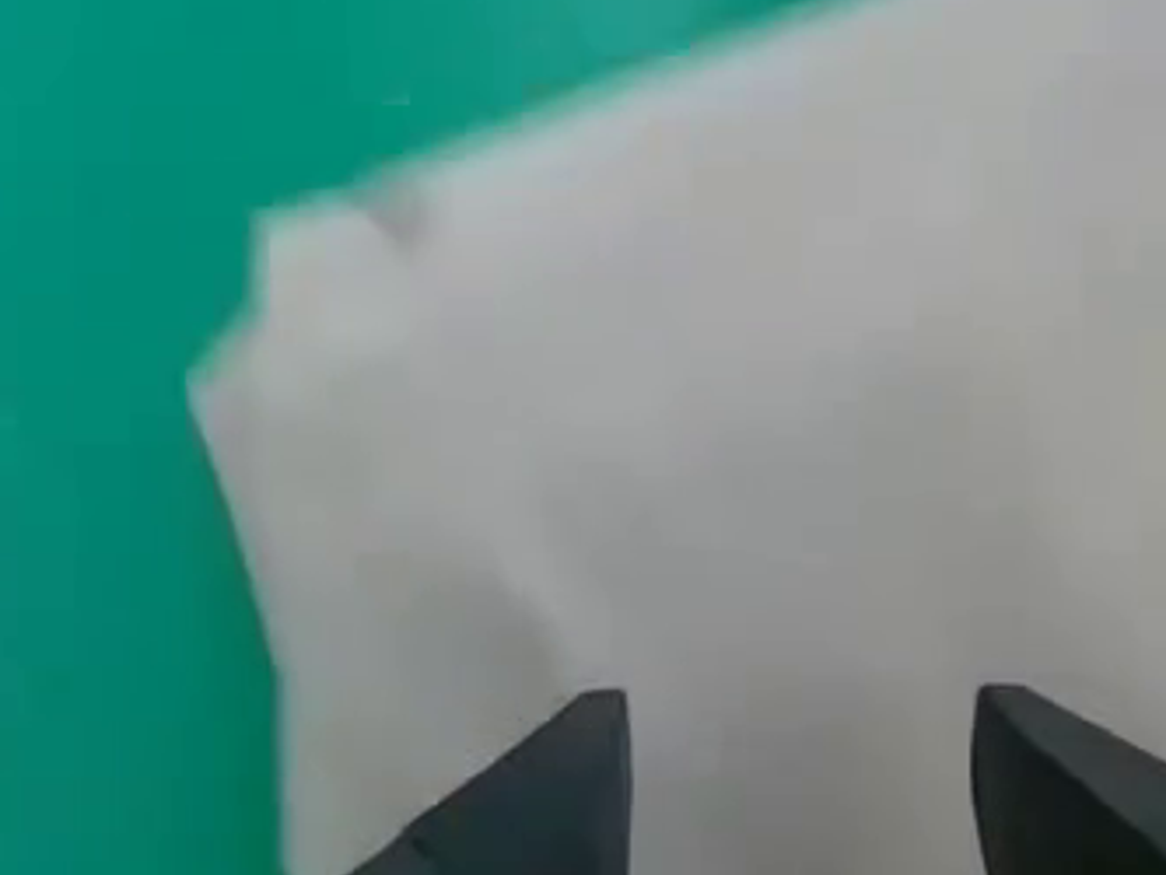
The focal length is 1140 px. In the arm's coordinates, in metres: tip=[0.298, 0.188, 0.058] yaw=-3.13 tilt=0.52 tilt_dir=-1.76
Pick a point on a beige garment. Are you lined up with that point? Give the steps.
Beige garment: at (1136, 334)
Going straight down, the gripper lands at: (769, 757)
Gap right in the image ≈ 0.052 m
Gap up in the image ≈ 0.056 m
Image right, in the arm's axes = (cos(yaw), sin(yaw)) = (cos(-3.13), sin(-3.13)) = (-1.000, -0.012)
Image up, in the arm's axes = (-sin(yaw), cos(yaw)) = (0.012, -1.000)
Move = gap right × image right + gap up × image up = 0.052 × (-1.000, -0.012) + 0.056 × (0.012, -1.000) = (-0.051, -0.057) m
Target = tip + move = (0.298, 0.188) + (-0.051, -0.057) = (0.247, 0.131) m
Distance to move = √((-0.051)² + (-0.057)²) = 0.076 m
Lined up (within 0.02 m)? 0.076 ≥ 0.02, so no
